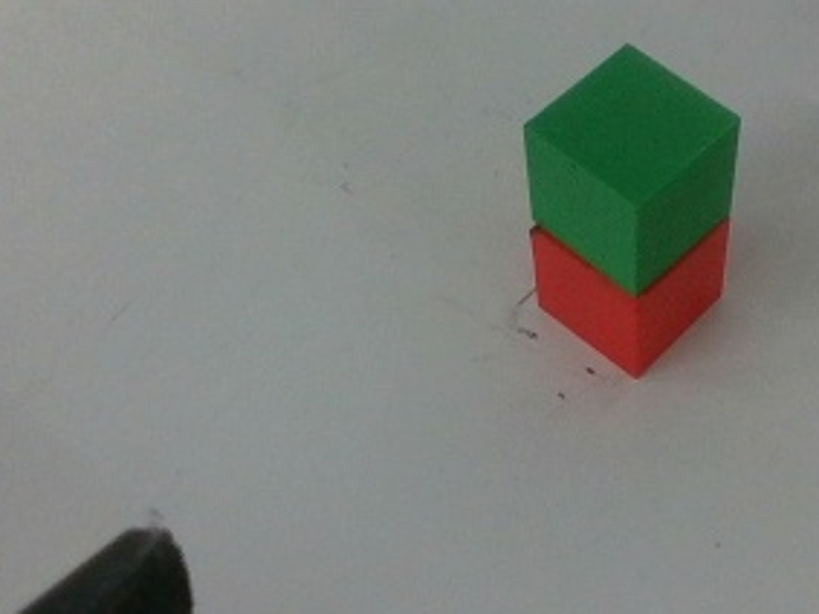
Q1. To head to the green cube at pixel (635, 140), should the red cube at pixel (626, 325) move down or up in the image?
A1. Up

Q2. Which way, right or left, should the red cube at pixel (626, 325) be shifted to be centred horizontally in the image?
A2. Left

Q3. Does the green cube at pixel (635, 140) measure under 30mm across? (Y/N)
A3. N

